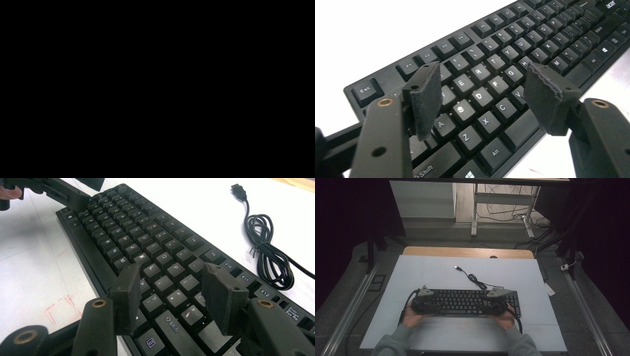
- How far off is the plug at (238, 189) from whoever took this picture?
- 270mm.
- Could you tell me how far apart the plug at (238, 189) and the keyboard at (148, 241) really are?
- 198mm.
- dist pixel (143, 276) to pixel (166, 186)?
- 222mm.
